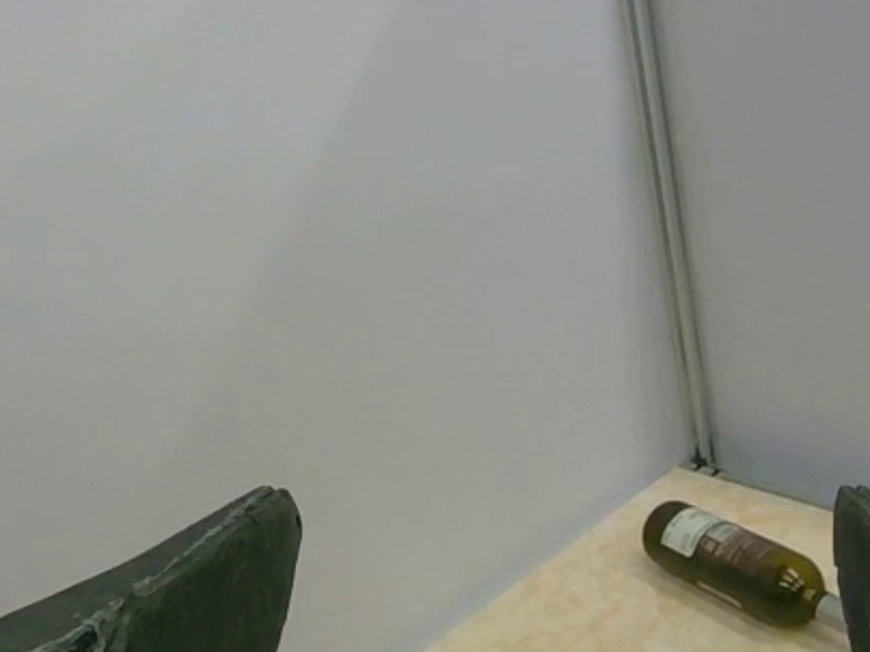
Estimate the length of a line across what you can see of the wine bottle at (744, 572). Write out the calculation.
True span ~ 7.0 cm
Endpoints: (730, 601), (762, 538)
Span in the image = sqrt((762 - 730)**2 + (601 - 538)**2) = 71 px
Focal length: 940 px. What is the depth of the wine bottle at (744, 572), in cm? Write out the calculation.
Depth = focal length * true span / span in the image = 940 * 7.0 / 71 = 92.7 cm
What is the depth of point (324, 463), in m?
0.90
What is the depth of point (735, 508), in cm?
113.2
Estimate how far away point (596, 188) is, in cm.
108.7
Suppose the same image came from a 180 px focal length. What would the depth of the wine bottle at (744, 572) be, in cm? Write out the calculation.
Depth = focal length * true span / span in the image = 180 * 7.0 / 71 = 17.7 cm
